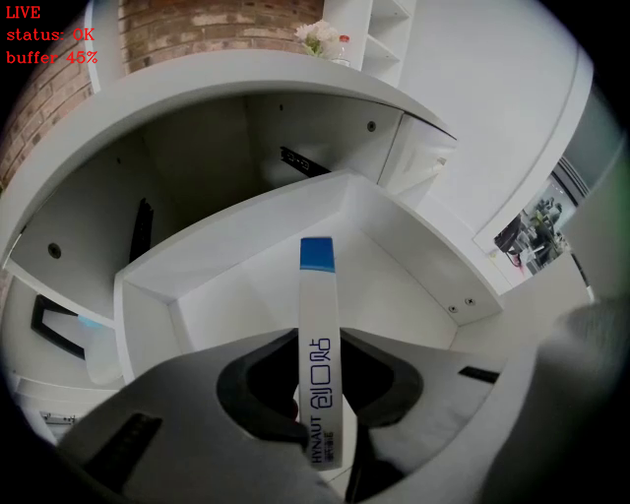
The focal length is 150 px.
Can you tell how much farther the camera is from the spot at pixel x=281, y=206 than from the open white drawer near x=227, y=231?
around 2.7 cm
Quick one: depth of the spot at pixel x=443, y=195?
around 76.0 cm
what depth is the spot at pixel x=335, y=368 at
around 6.7 cm
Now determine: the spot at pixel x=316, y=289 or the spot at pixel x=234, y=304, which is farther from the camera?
the spot at pixel x=234, y=304
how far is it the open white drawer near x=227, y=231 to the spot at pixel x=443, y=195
around 118.2 cm
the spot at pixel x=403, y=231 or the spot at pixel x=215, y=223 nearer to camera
the spot at pixel x=215, y=223
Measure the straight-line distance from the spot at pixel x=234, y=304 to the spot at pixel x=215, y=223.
around 10.0 cm
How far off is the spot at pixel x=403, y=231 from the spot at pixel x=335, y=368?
around 19.3 cm
